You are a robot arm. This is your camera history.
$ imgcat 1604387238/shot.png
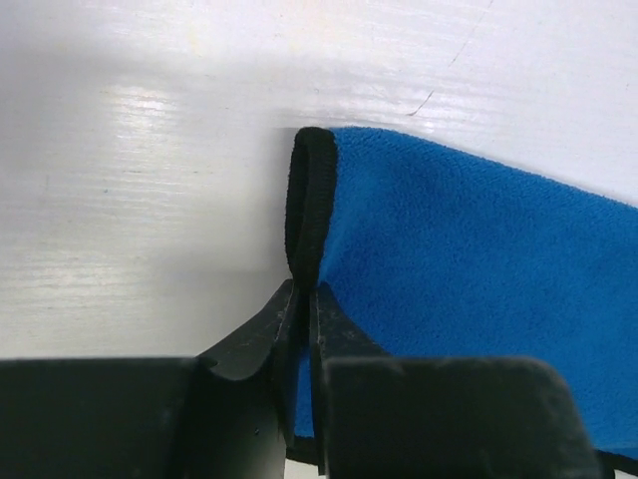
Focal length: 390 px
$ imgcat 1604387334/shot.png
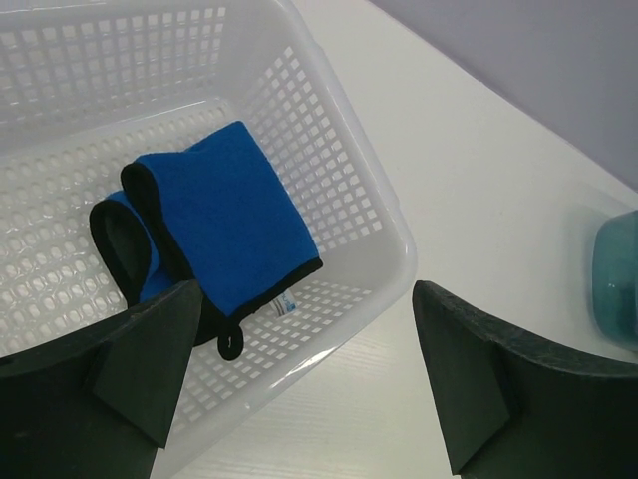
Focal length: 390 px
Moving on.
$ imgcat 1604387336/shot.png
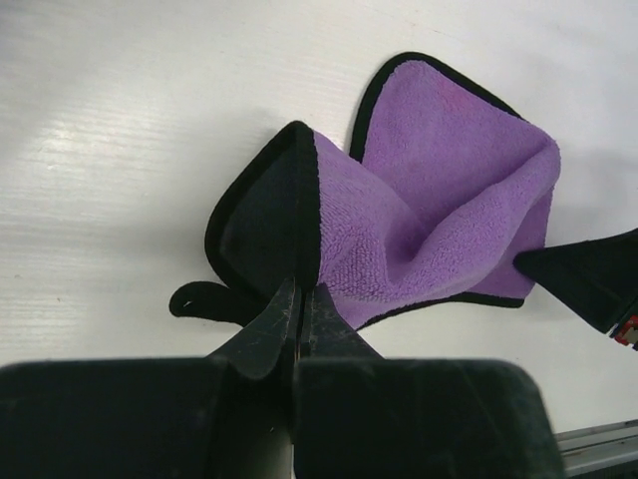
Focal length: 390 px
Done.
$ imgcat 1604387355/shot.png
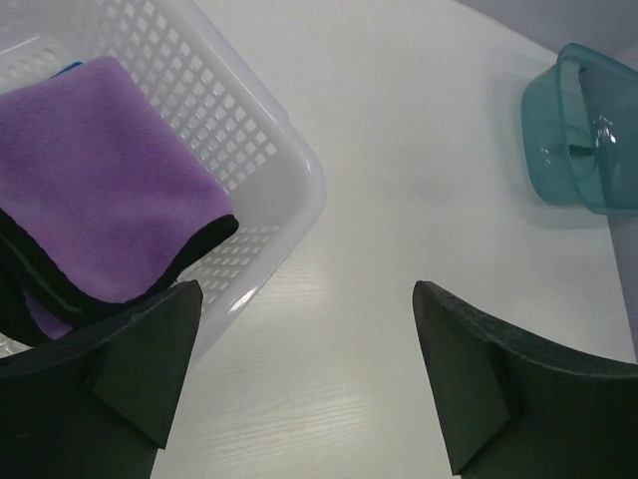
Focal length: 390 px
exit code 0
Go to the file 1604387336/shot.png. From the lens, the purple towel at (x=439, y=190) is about 27 cm away.
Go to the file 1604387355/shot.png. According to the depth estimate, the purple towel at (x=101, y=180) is 24 cm from the camera.
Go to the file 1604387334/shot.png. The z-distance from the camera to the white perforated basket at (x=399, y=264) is 30 cm.
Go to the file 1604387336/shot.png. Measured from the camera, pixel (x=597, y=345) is 37 cm away.
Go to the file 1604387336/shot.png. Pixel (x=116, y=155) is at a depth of 20 cm.
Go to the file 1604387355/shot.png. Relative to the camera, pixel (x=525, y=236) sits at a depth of 56 cm.
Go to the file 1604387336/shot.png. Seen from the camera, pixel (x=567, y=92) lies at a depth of 32 cm.
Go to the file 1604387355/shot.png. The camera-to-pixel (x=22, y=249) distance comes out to 23 cm.
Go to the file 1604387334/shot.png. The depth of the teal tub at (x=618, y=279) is 57 cm.
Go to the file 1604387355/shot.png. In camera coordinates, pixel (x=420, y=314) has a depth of 14 cm.
